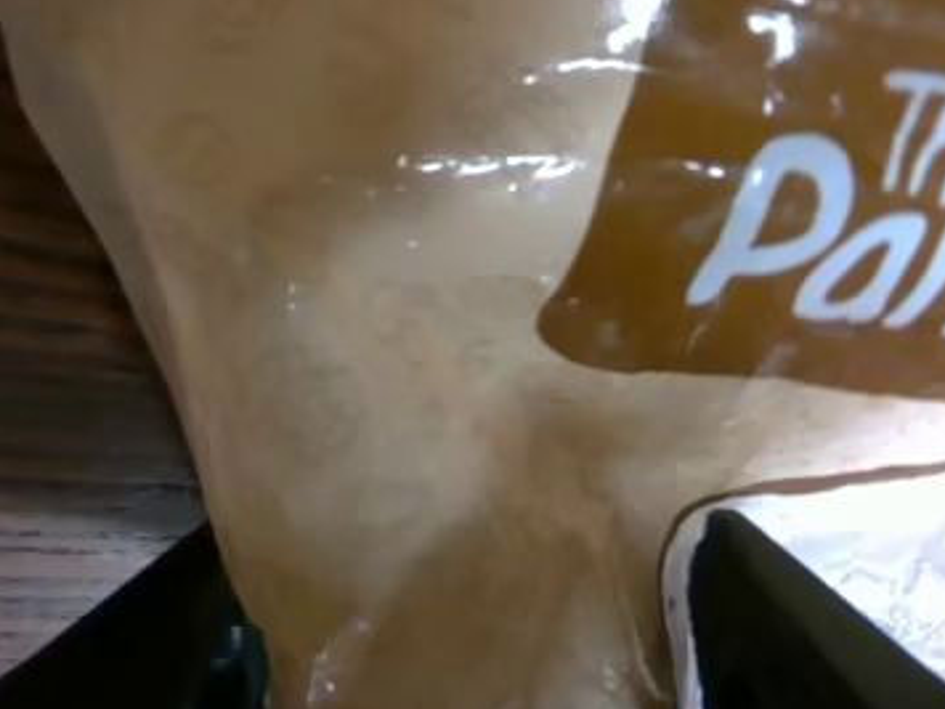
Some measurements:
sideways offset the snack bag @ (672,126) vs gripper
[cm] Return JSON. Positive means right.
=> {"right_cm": 1.9}
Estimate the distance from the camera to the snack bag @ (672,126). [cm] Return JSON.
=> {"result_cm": 7.7}
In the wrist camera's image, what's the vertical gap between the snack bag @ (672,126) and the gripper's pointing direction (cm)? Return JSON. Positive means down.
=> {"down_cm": -4.8}
